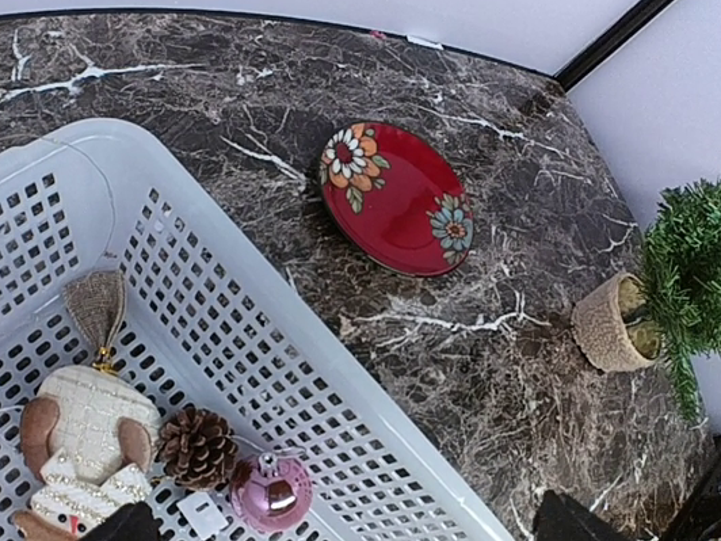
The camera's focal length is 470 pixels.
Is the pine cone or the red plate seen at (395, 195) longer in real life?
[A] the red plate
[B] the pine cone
A
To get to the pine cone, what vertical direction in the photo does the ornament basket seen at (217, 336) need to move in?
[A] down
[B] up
A
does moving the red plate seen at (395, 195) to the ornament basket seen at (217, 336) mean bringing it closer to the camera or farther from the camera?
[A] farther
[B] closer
B
